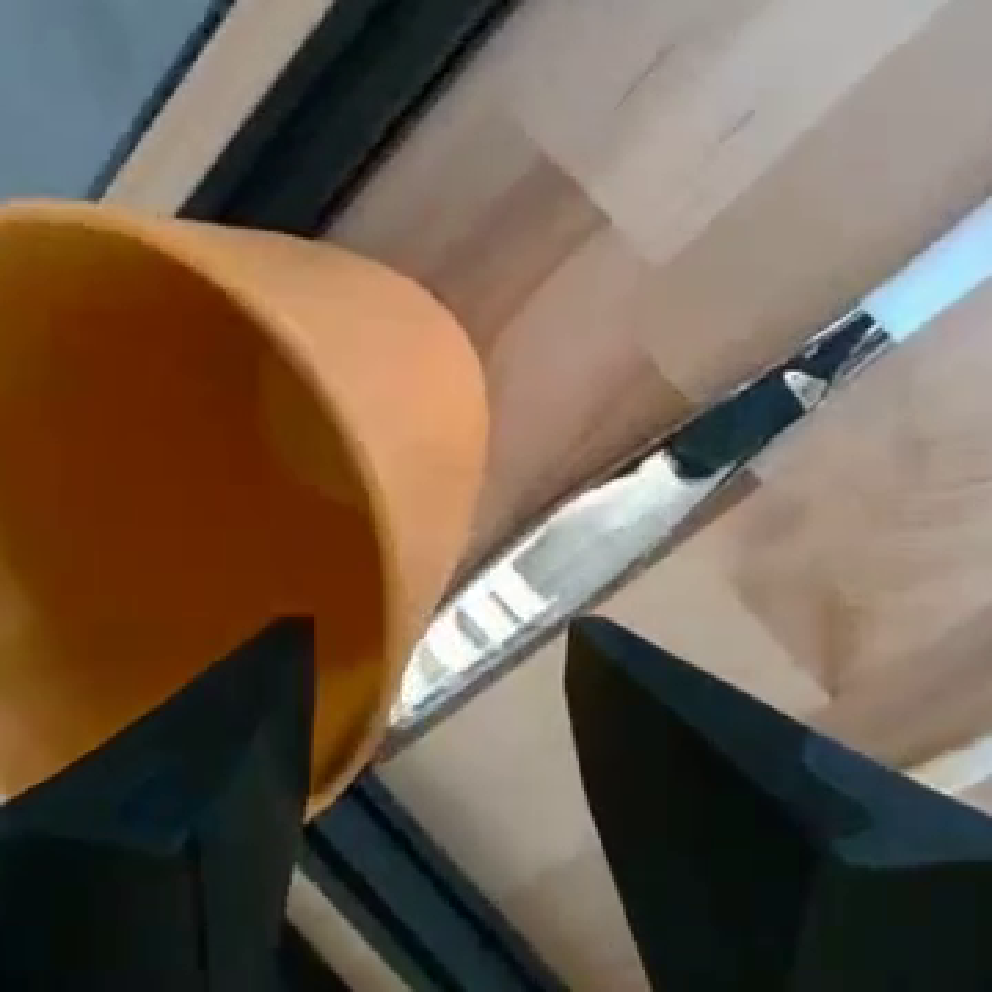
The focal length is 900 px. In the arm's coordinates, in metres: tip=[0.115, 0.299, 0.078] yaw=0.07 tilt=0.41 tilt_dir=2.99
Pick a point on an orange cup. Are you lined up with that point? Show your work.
Orange cup: at (128, 497)
Going straight down, the gripper lands at: (575, 502)
Error right in the image ≈ -0.065 m
Error up in the image ≈ 0.010 m
Image right, in the arm's axes = (cos(yaw), sin(yaw)) = (cos(0.07), sin(0.07)) = (0.998, 0.070)
Image up, in the arm's axes = (-sin(yaw), cos(yaw)) = (-0.070, 0.998)
Move = error right × image right + error up × image up = -0.065 × (0.998, 0.070) + 0.010 × (-0.070, 0.998) = (-0.066, 0.005) m
Goal = tip + move = (0.115, 0.299) + (-0.066, 0.005) = (0.049, 0.304) m
Length of the move = √((-0.066)² + 0.005²) = 0.066 m
Lined up (within 0.02 m)? 0.066 ≥ 0.02, so no
